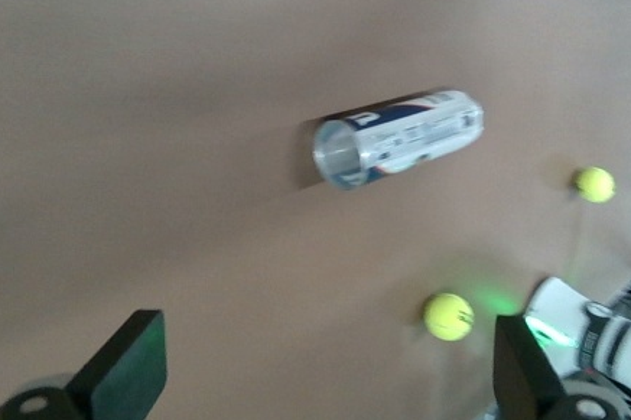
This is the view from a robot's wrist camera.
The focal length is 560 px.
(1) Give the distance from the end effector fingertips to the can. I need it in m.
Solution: 0.407
